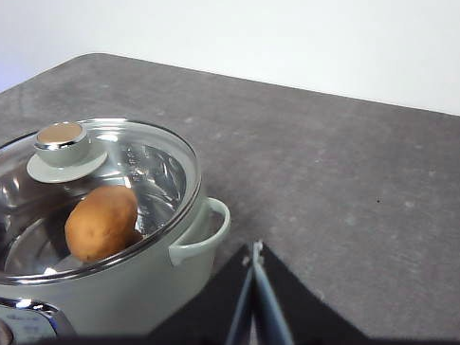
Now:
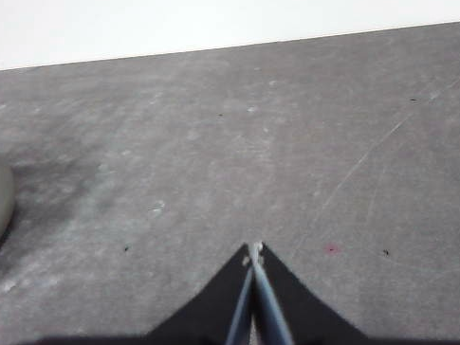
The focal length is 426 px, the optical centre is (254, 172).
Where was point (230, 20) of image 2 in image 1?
[402, 81]
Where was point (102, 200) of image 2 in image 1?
hidden
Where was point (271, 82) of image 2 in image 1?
[431, 173]
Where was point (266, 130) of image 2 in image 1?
[420, 238]
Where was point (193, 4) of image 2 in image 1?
[372, 59]
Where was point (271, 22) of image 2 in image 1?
[443, 93]
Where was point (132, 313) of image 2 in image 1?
out of view
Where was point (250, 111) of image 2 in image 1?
[407, 206]
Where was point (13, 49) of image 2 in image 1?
[200, 55]
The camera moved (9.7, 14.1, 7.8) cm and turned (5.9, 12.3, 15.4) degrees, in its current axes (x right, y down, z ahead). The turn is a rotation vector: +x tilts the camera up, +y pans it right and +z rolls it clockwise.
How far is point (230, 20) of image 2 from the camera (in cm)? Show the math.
Match in image 1: (402, 81)
Lens distortion: small
With the camera's turn undone = (402, 81) rotated by (-5.9, -12.3, -15.4) degrees = (283, 107)
Disparity in y = 107 - 20 = 87 px
Pixels from centre = 107 - 172 = -65 px
Depth = (focal length * move down - pixels from centre * move ahead) / disparity = (426 * 14.1 - (-65) * 7.8) / 87 = (6006.6 - (-507)) / 87 = 6513.6 / 87 = 74.9 cm
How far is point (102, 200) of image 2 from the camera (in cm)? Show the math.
Match in image 1: hidden, so can't triangulate
Depth ~ 40.1 cm
